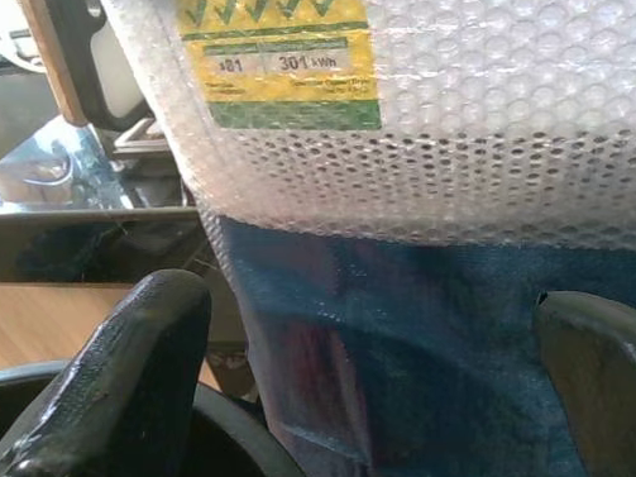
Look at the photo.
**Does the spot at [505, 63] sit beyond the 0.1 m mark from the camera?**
Yes.

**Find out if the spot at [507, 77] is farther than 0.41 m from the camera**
No.

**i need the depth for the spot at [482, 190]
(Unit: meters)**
Approx. 0.22 m.

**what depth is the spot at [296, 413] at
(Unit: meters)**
Approx. 0.40 m.

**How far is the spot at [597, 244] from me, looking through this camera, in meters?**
Approx. 0.23 m.

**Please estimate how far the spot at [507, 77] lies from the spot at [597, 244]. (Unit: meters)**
Approx. 0.09 m.

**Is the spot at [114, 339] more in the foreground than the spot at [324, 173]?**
Yes.

